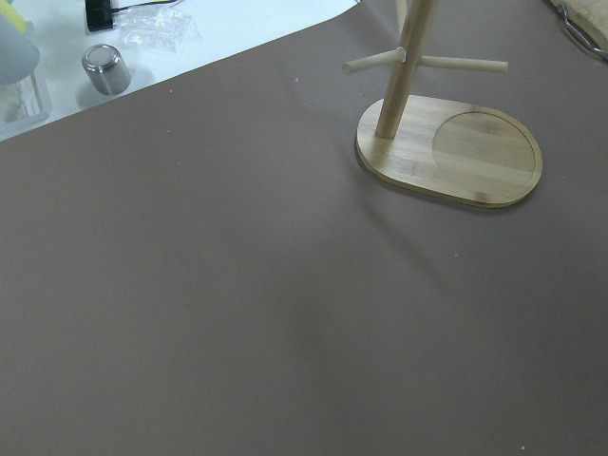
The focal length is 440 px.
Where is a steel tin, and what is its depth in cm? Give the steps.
Position in the image: (104, 68)
Edges: (89, 78), (123, 61)
Span in the image = sqrt((123 - 89)^2 + (78 - 61)^2) = 38 px
Physical span ≈ 5.6 cm
Distance = focal length * physical span / span in the image = 440 * 5.6 / 38 = 64.8 cm
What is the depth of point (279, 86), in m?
0.57
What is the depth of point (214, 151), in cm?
52.3
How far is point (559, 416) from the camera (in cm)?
40.7
